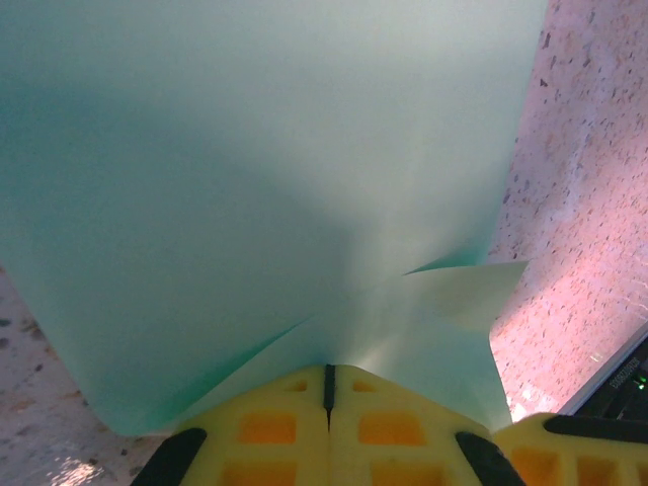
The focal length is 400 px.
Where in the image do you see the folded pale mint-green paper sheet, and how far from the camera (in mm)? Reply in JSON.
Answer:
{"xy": [253, 152], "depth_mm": 61}

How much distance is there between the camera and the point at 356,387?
7.9 cm

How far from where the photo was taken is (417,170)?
0.085 metres

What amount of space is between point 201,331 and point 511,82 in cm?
8.7

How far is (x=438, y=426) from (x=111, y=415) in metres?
0.054

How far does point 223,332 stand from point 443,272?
61mm

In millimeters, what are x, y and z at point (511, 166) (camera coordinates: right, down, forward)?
(51, -21, 106)

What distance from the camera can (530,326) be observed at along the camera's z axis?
0.165 m

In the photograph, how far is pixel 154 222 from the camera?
0.056 m

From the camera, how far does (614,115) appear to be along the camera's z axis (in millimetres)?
132

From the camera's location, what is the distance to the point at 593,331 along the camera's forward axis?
0.236 m

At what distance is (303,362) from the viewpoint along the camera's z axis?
3.41 inches

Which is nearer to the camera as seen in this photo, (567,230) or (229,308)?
(229,308)

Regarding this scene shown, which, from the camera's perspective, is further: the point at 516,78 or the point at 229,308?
the point at 516,78

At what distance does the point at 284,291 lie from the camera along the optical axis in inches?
2.99

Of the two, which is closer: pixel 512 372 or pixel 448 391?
pixel 448 391

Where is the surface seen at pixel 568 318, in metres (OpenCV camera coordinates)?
(0.121, 0.038, 0.194)
